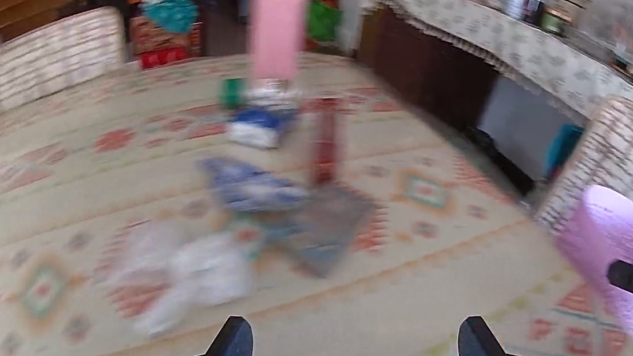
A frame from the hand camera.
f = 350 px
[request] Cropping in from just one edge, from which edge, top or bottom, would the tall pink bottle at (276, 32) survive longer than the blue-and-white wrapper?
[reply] Bottom.
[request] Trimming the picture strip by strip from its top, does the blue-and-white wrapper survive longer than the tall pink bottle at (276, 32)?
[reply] Yes.
